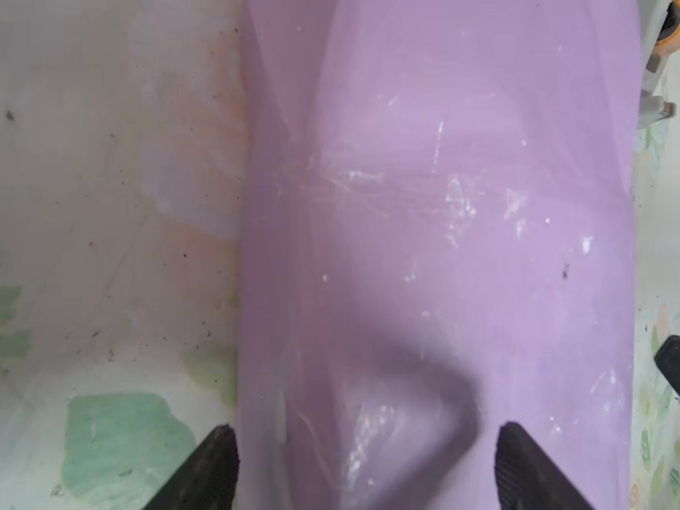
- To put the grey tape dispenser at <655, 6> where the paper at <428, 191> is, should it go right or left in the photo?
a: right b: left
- b
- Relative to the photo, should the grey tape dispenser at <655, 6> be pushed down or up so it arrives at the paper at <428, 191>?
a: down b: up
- a
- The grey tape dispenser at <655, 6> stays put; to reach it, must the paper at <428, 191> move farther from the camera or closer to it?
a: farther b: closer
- a
